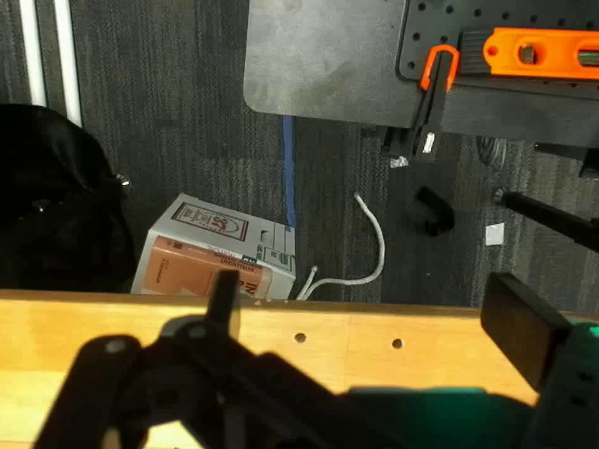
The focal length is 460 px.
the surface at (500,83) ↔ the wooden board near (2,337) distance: 20 inches
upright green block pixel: not visible
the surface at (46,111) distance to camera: 44 inches
